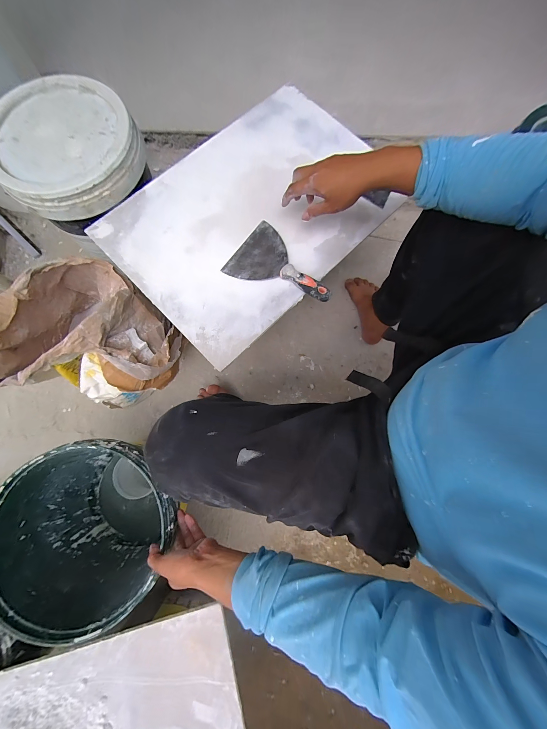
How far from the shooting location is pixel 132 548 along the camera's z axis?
2.071 feet

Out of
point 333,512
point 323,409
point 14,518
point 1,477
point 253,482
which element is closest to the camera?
point 253,482

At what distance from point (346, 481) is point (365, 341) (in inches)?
23.94

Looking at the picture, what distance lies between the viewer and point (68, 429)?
0.766 m

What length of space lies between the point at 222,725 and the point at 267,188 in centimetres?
96.9

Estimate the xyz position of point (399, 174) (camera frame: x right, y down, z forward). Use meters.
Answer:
(0.185, -0.279, 0.382)

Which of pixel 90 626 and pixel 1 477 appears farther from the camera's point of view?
pixel 1 477

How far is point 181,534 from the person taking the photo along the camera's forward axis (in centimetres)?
46.4

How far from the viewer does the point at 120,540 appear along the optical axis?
25.79 inches

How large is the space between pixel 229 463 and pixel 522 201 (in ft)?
1.621

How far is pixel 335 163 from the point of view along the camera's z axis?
41.7 cm

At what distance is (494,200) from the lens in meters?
0.354

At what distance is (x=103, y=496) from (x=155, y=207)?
0.767m

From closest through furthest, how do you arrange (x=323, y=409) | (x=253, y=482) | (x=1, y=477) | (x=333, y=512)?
(x=253, y=482)
(x=333, y=512)
(x=323, y=409)
(x=1, y=477)

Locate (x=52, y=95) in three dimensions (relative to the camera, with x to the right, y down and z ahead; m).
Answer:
(-0.477, -0.579, 0.550)

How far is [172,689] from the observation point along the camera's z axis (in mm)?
369

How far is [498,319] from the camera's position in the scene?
0.405 meters

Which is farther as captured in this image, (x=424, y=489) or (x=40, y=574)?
(x=40, y=574)

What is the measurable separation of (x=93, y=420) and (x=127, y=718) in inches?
25.33

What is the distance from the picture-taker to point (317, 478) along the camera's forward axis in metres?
0.307

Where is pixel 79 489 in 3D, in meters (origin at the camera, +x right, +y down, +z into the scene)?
(-0.490, 0.318, 0.620)

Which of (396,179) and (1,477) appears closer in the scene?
(396,179)

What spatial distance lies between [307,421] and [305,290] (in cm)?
26.9
